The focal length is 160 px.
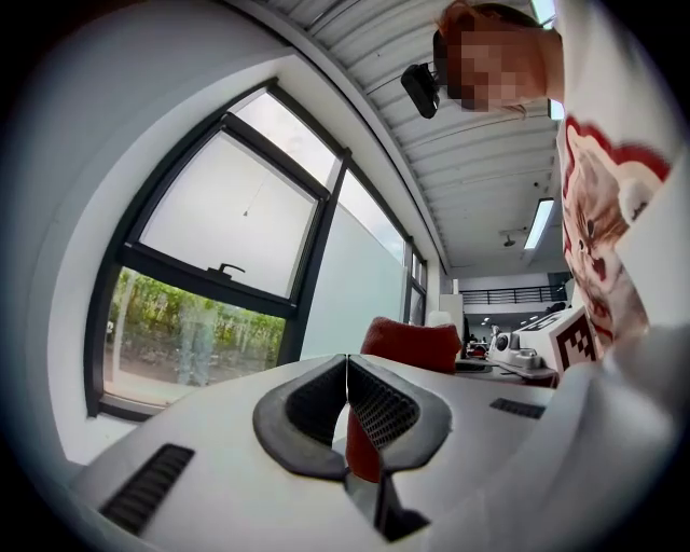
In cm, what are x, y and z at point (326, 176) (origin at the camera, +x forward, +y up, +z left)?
(129.9, 85.0, 16.9)

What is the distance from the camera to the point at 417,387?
0.210 ft

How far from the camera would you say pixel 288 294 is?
37.73 inches

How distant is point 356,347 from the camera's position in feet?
4.616

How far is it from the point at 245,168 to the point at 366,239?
1.247m

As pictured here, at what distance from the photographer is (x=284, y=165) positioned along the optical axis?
0.908 meters

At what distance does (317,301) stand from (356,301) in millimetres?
456

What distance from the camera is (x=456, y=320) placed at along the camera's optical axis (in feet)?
8.011

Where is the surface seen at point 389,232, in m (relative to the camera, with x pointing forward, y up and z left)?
(2.181, 0.567, -0.615)

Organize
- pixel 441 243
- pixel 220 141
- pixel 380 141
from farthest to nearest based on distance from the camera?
1. pixel 441 243
2. pixel 380 141
3. pixel 220 141

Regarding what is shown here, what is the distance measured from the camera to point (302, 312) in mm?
921

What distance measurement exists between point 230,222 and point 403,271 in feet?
7.448

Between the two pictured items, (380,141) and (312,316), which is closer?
(312,316)

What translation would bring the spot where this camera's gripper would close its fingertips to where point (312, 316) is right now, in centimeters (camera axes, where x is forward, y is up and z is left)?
(96.6, -24.3, 23.5)

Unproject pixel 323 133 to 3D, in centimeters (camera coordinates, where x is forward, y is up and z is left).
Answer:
(125.7, 133.0, 20.3)

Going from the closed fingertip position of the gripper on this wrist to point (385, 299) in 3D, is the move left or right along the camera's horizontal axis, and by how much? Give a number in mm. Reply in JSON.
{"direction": "right", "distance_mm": 471}

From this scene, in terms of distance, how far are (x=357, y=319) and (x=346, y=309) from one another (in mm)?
182

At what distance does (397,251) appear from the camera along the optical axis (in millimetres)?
2315

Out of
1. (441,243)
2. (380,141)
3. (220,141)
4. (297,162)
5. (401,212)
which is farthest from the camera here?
(441,243)

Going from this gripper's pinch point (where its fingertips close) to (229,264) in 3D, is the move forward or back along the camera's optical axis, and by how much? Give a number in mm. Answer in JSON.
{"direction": "forward", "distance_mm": 619}

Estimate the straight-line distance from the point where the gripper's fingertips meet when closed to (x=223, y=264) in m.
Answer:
0.865

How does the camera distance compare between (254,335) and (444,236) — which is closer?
(254,335)

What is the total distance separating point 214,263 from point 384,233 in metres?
1.839

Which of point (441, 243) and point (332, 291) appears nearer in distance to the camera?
point (332, 291)

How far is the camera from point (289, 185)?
3.352 ft

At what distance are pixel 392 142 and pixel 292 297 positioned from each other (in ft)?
5.588

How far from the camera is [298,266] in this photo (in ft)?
3.320
